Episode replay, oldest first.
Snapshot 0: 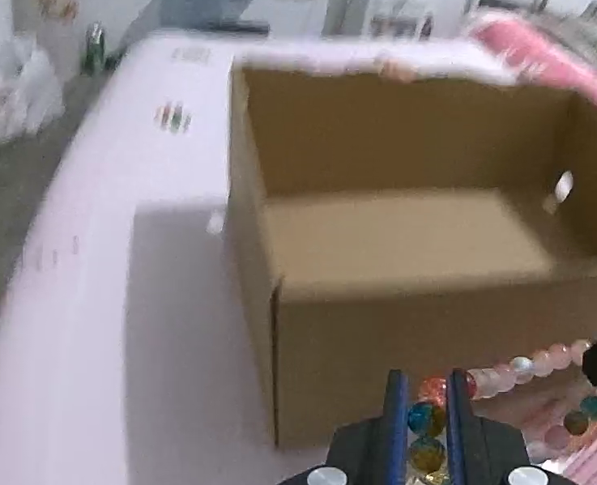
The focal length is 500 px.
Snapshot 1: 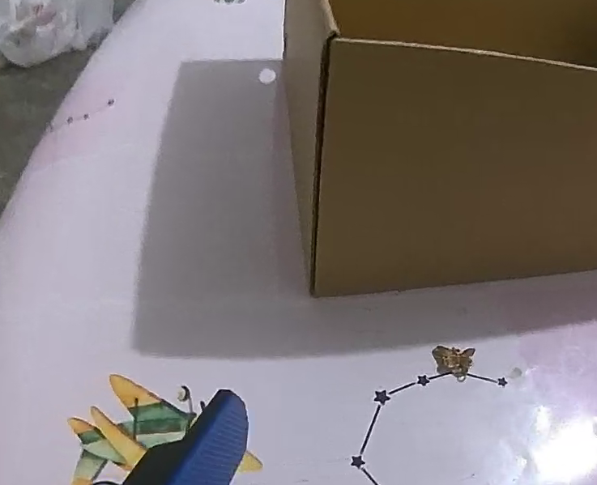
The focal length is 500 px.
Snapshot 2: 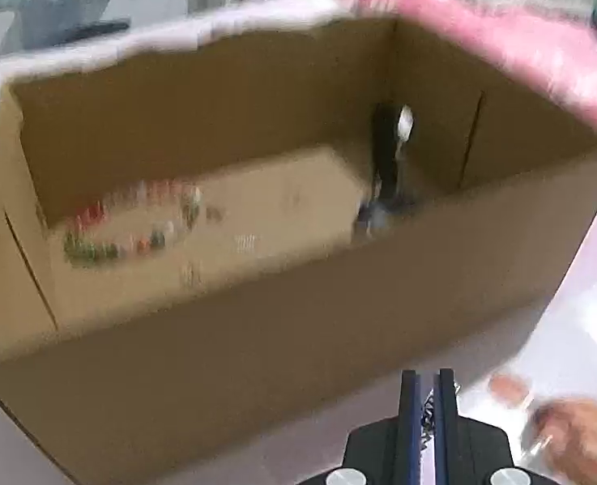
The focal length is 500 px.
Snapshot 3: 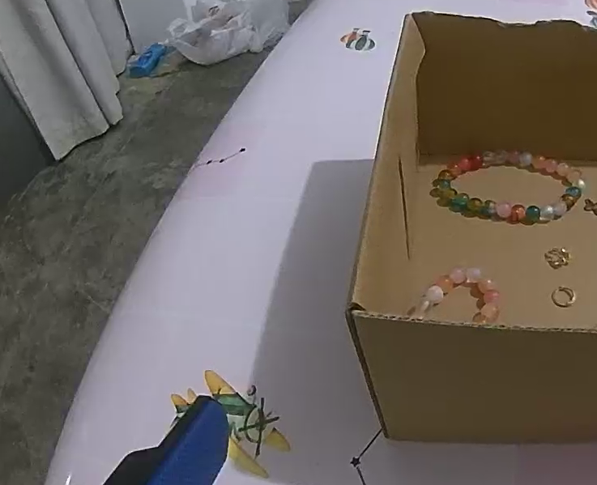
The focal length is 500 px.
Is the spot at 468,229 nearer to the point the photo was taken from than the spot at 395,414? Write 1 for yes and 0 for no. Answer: 0
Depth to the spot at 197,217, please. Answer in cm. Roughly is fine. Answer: 36 centimeters
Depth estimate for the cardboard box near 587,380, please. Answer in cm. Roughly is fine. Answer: 15 centimeters
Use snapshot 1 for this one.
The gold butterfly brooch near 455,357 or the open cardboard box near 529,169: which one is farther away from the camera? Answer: the gold butterfly brooch
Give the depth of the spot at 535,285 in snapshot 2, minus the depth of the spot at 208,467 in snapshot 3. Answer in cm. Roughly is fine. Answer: 16 centimeters
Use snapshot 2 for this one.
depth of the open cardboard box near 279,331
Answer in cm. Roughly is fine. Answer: 17 centimeters
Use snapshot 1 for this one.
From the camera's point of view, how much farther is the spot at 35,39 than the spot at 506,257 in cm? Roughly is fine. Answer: 108 centimeters
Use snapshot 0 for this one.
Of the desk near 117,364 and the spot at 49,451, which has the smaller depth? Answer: the spot at 49,451
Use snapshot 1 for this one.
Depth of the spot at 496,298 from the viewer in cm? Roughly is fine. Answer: 21 centimeters
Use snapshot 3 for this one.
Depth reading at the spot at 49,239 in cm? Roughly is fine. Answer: 117 centimeters
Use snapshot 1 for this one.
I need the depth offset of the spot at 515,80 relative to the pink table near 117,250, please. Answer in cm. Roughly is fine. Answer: -9 centimeters
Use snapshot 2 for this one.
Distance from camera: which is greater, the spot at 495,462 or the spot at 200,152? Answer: the spot at 200,152
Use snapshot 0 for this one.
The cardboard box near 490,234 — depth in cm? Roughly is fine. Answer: 38 centimeters
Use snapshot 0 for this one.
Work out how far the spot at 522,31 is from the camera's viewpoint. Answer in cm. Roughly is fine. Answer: 79 centimeters
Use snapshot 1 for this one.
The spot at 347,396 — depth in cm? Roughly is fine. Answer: 18 centimeters
